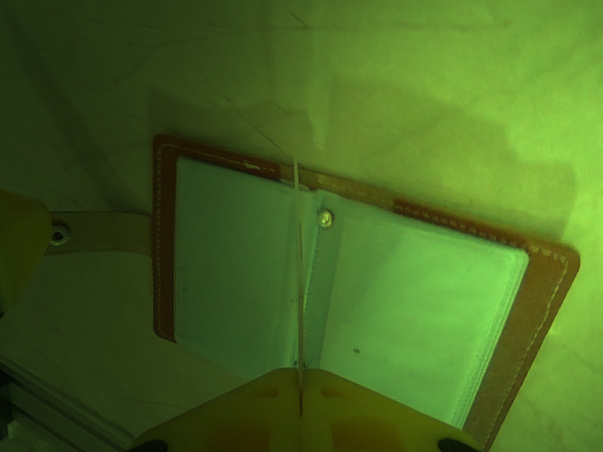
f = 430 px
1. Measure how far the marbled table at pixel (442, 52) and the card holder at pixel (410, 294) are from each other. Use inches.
3.0 inches
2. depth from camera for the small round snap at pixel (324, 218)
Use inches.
6.0 inches
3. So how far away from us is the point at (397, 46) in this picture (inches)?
5.3 inches
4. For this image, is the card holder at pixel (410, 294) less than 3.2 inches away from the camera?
No
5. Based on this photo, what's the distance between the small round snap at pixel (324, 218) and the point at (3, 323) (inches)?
10.3 inches
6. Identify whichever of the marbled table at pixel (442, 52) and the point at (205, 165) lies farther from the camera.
The point at (205, 165)
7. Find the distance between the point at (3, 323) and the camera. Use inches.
11.4 inches
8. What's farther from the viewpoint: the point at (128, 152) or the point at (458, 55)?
The point at (128, 152)
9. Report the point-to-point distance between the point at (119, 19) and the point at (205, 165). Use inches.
2.7 inches
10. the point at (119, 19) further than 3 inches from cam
Yes
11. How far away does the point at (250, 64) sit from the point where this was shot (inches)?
6.1 inches
